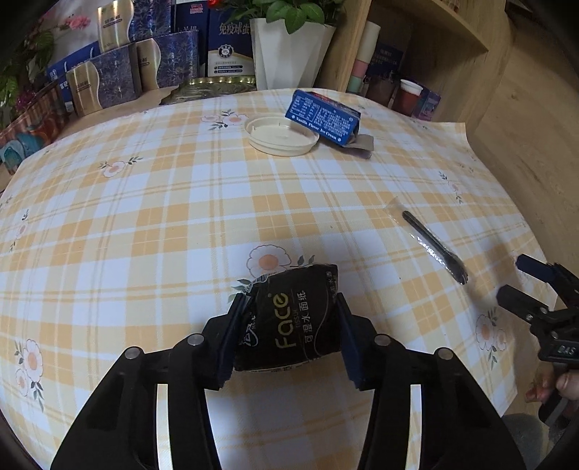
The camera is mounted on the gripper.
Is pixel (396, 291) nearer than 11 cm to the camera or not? nope
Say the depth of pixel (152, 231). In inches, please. approximately 6.2 in
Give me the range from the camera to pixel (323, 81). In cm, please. approximately 40.6 cm
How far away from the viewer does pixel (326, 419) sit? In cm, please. approximately 10.2 cm
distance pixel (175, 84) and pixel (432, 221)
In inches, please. approximately 26.2 in
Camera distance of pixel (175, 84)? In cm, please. approximately 44.3 cm
